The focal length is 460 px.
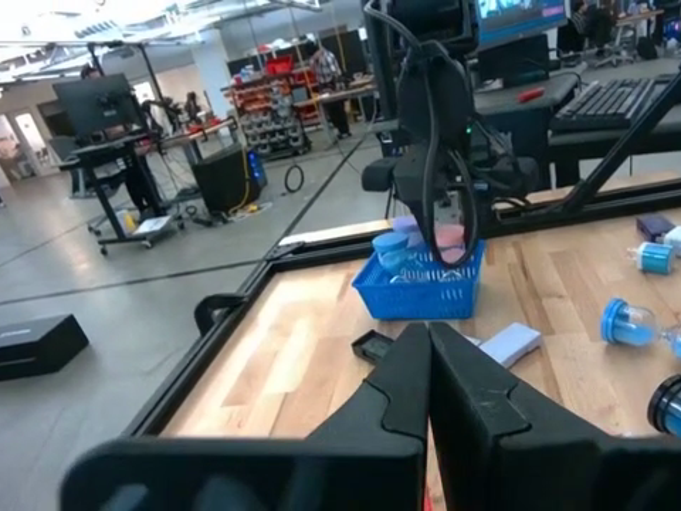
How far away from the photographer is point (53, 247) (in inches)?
202.05

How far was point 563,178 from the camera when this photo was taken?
3.179 feet

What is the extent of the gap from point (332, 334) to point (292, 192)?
4.284 metres

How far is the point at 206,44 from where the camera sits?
5.252 m

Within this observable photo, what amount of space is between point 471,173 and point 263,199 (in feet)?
14.741

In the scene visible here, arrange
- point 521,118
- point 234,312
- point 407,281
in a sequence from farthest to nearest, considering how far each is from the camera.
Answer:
point 521,118
point 234,312
point 407,281

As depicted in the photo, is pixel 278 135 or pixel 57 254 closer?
pixel 57 254

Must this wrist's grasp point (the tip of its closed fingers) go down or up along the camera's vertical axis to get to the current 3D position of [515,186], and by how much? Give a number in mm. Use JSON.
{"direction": "up", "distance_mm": 88}

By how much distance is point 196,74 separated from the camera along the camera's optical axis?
17.480ft

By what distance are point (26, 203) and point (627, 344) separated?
6902mm

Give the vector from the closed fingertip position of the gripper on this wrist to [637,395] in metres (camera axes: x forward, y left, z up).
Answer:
(0.251, -0.228, -0.097)

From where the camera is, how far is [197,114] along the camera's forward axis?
5.279 m

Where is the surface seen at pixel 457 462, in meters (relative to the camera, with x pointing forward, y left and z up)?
(0.075, -0.020, -0.035)

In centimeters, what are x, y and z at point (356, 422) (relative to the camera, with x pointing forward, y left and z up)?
(6.1, -0.2, -2.2)

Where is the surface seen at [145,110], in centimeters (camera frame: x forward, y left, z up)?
(433.9, 175.2, 131.6)

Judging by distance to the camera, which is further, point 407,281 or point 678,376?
point 407,281

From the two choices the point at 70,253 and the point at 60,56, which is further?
the point at 60,56

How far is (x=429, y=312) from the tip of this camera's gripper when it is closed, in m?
0.452

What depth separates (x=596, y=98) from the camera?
3.310 feet

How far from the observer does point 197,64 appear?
525.2 cm

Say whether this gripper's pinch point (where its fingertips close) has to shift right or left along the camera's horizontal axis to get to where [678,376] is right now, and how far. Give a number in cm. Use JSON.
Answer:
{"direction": "right", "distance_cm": 22.7}

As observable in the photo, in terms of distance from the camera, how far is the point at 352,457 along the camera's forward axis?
3.5cm

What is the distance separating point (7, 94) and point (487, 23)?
5.973 meters

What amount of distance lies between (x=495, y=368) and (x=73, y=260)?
5.151m

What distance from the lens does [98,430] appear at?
200.4 cm

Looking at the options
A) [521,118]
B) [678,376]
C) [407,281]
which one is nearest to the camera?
[678,376]

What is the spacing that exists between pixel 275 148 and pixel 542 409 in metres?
5.949
